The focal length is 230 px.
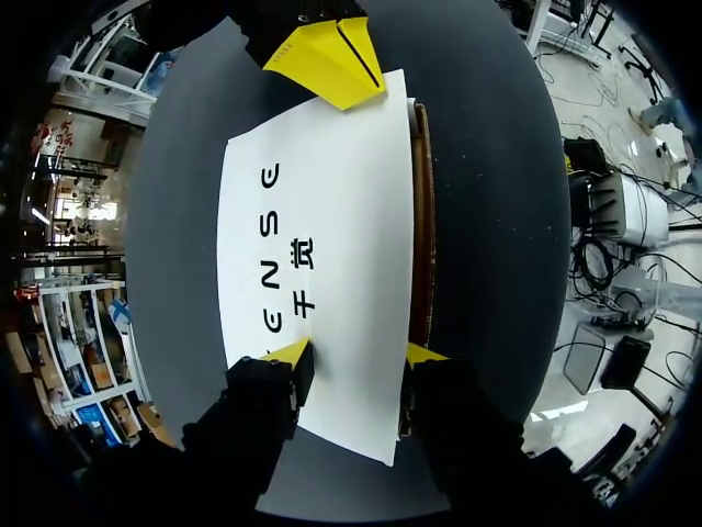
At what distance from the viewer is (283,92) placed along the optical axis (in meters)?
0.171

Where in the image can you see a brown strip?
(420, 220)

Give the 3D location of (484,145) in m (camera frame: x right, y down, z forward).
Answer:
(0.087, -0.074, 0.123)

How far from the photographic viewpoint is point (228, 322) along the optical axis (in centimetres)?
14.0

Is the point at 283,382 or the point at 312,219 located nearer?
the point at 283,382

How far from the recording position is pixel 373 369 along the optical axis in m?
0.086

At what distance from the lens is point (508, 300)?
12.2 cm

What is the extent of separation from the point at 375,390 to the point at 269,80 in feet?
0.897

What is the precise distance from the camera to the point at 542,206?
4.39 inches

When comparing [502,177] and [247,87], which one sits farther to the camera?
[247,87]

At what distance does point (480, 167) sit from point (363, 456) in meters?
0.256

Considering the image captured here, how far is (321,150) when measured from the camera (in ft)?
0.310

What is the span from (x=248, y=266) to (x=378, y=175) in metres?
0.089

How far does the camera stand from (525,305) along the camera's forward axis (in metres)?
0.117

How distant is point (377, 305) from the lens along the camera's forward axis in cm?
8.4

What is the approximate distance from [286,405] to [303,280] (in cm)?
5.5

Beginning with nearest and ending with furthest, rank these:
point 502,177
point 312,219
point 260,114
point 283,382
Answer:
point 283,382
point 312,219
point 502,177
point 260,114

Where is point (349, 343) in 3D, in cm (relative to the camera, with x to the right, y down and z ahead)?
(-0.2, 3.5, 9.1)
